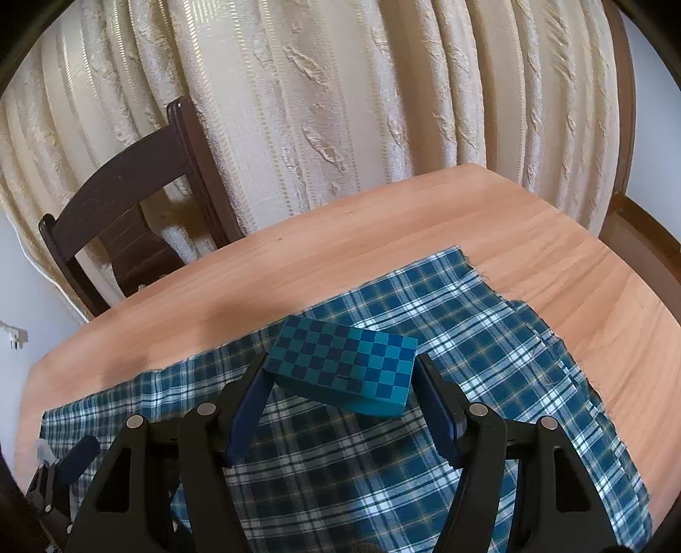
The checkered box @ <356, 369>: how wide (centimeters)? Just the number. 3.3
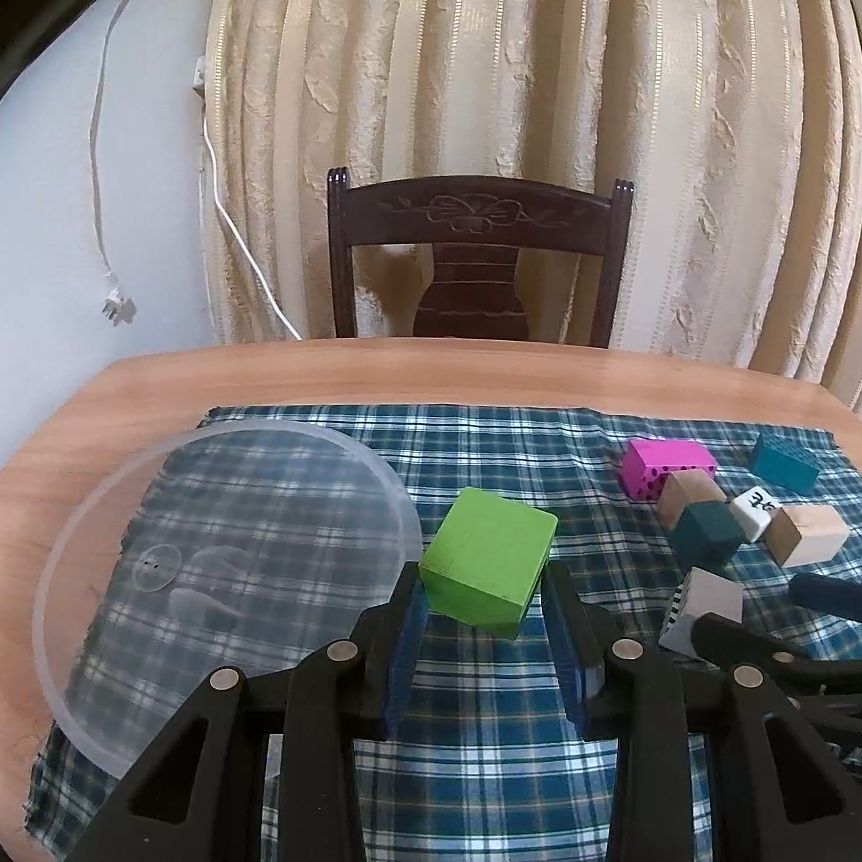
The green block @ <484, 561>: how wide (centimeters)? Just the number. 3.0
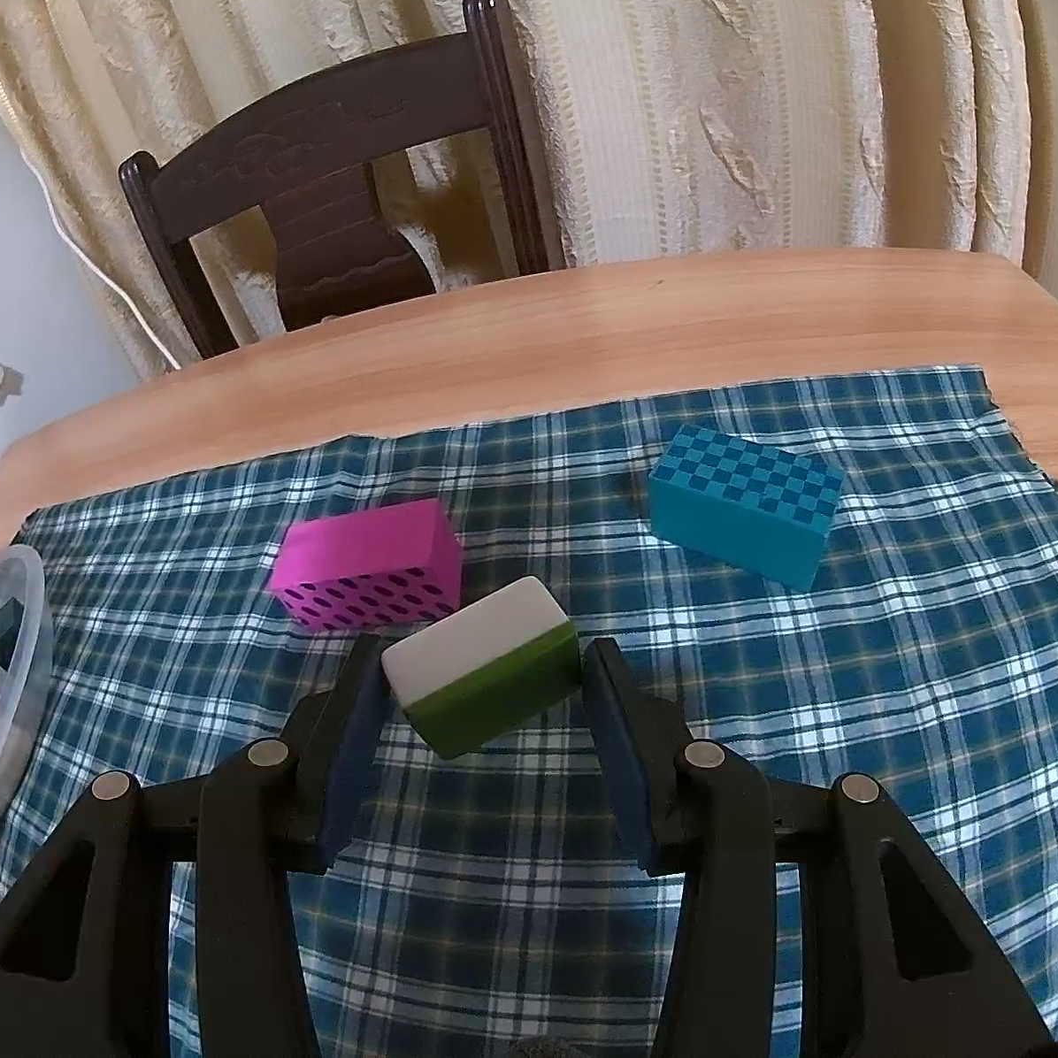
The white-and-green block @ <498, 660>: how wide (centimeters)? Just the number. 3.8
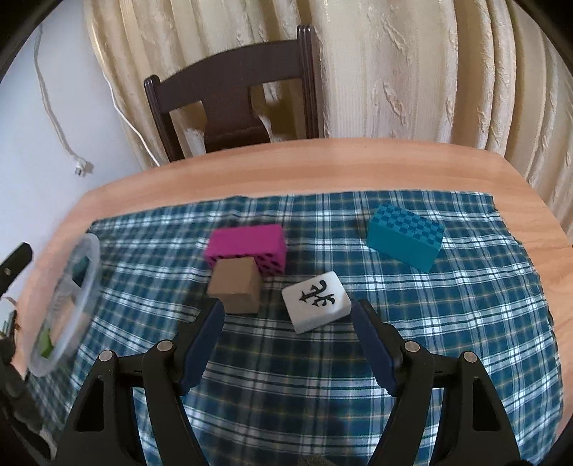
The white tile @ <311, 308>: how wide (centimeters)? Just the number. 3.8
